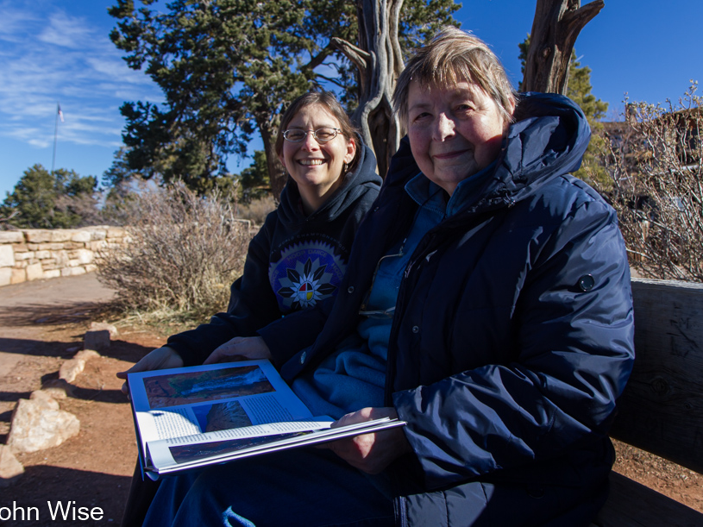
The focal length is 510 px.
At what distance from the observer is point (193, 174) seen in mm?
15849

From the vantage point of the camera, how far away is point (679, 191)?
3.12 metres

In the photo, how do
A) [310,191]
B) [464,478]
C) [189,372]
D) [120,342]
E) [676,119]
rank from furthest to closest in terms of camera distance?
[120,342], [676,119], [310,191], [189,372], [464,478]

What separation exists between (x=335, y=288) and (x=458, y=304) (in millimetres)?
859

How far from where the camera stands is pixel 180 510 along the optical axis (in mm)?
1239

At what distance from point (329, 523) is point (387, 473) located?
16 cm

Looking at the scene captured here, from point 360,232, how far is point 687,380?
99 cm

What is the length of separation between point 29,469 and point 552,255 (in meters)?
3.02

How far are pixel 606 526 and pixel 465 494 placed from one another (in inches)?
15.2

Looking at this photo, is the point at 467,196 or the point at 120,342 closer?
the point at 467,196

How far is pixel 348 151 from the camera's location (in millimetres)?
2228

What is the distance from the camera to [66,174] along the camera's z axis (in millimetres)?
27935

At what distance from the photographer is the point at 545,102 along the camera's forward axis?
1377 mm

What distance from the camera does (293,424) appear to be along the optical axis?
1.16 metres

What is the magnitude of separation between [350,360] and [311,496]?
448 millimetres

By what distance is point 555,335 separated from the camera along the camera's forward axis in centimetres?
105

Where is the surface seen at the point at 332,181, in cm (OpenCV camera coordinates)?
(-8, -35, 218)

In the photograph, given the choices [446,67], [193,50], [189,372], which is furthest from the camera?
[193,50]

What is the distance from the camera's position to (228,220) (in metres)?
7.16

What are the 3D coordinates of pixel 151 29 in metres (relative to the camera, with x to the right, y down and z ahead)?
(-5.86, -6.86, 15.30)

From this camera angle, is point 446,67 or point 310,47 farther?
point 310,47

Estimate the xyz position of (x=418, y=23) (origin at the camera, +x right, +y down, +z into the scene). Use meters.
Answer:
(1.77, -6.29, 13.42)

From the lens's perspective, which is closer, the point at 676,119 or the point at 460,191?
the point at 460,191
